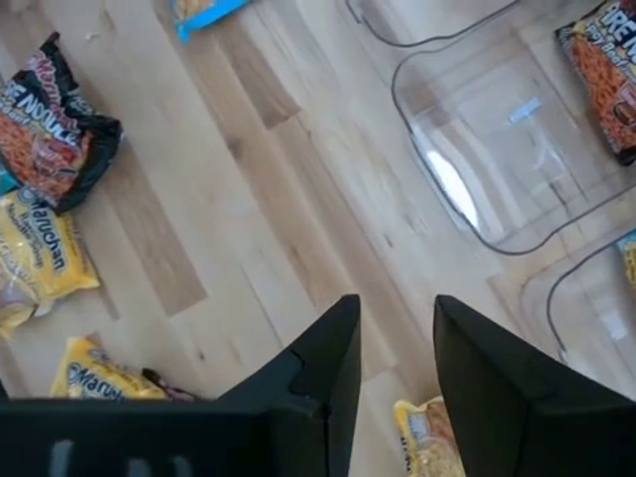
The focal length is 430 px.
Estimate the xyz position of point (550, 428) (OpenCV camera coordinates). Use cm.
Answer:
(2.9, 2.4, 5.0)

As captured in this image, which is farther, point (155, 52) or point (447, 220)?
point (155, 52)

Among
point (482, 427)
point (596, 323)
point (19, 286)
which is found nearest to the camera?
point (482, 427)

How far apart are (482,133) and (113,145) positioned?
0.36 metres

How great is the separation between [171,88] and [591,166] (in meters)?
0.43

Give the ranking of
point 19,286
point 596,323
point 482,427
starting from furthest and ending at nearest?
point 19,286 > point 596,323 > point 482,427

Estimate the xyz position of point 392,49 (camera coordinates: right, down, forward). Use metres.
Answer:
(0.076, -0.189, 0.423)

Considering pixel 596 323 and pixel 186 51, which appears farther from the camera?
pixel 186 51

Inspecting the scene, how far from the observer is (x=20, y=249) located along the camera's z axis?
1.454 ft

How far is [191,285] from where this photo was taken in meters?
0.44

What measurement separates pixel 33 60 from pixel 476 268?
463 mm

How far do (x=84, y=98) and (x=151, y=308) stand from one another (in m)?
0.21

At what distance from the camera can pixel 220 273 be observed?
435 millimetres

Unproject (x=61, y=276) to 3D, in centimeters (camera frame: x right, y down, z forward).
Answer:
(-24.1, 3.6, 42.6)

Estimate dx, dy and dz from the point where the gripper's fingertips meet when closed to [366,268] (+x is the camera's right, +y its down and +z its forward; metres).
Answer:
(0.026, 0.009, 0.305)

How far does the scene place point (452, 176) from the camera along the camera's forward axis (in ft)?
1.33

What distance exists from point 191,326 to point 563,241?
1.213 feet

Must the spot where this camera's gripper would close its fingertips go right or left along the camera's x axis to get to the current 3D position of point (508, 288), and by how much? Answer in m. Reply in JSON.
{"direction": "right", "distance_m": 0.158}

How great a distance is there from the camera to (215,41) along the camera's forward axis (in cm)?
45.4

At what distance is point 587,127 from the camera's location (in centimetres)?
38.4

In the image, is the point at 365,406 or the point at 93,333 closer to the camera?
the point at 365,406

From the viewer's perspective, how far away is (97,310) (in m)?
0.45

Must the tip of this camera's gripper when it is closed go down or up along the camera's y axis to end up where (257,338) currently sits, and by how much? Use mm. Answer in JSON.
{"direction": "down", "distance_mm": 78}

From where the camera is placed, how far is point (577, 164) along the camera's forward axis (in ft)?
1.26

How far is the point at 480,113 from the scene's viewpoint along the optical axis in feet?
1.32

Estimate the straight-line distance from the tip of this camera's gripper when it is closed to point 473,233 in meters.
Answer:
0.32

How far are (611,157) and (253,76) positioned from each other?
0.36m
